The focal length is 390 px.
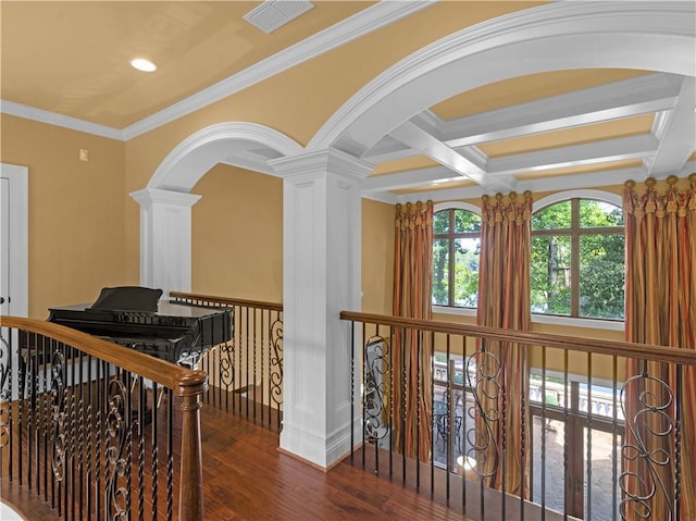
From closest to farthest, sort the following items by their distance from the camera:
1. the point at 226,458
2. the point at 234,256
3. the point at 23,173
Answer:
the point at 226,458 → the point at 23,173 → the point at 234,256

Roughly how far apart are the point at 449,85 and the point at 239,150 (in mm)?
2077

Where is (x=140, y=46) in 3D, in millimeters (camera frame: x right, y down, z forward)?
(-1428, -1477, 2666)

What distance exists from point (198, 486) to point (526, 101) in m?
3.54

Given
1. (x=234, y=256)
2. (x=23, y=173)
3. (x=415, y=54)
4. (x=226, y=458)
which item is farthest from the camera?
(x=234, y=256)

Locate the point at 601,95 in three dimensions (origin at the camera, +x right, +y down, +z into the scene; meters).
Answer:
(1.99, -1.30, 3.04)

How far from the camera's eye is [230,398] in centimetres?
400

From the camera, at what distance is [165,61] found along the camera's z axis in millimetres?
2857

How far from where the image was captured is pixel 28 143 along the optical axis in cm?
374

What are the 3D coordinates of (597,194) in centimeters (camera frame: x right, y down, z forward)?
(366, -97, 567)

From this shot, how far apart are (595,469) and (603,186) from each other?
13.9 ft

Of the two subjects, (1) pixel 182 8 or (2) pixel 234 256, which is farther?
(2) pixel 234 256

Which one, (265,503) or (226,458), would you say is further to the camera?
(226,458)

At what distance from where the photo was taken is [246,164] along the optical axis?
197 inches

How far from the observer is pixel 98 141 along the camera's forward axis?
4.22 metres

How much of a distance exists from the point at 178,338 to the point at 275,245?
2.95 m

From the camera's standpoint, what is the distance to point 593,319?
5.83 meters

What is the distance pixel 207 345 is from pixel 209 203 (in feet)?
8.05

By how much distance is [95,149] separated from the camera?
4.20m

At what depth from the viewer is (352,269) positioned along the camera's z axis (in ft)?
9.24

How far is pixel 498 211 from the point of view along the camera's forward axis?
6270mm

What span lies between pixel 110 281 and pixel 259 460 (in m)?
2.89

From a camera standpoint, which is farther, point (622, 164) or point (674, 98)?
point (622, 164)
